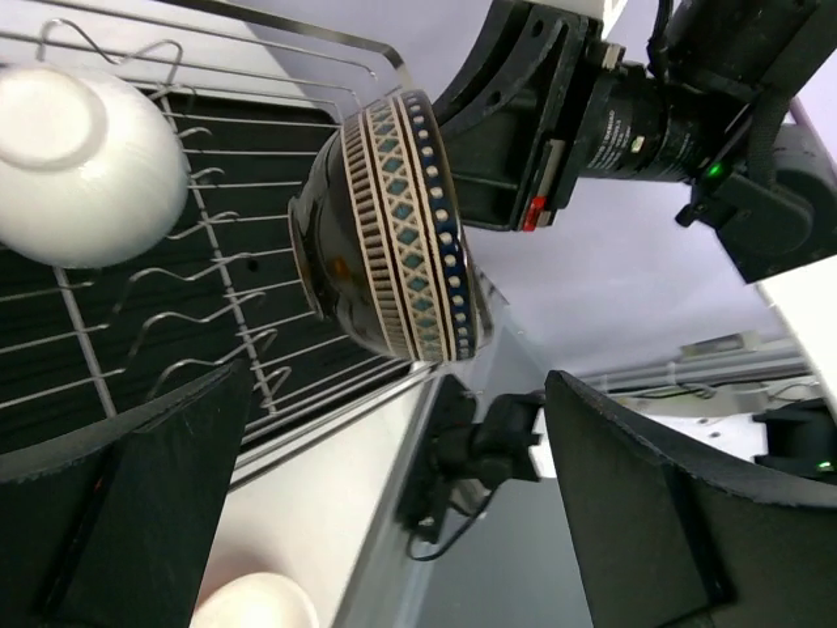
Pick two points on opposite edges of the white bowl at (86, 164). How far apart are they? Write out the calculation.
Physical size: about 10.7 cm
Edge pixels: (94, 69), (94, 267)
Size in pixels = 267 - 69 = 198 px
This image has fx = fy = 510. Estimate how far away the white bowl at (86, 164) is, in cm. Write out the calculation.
Distance = focal length * physical size / size in pixels = 510 * 10.7 / 198 = 27.6 cm
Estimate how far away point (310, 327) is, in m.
0.45
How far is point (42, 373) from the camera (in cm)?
30.4
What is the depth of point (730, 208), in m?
0.28
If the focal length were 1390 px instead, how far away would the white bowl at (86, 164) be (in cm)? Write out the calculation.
Distance = focal length * physical size / size in pixels = 1390 * 10.7 / 198 = 75.1 cm
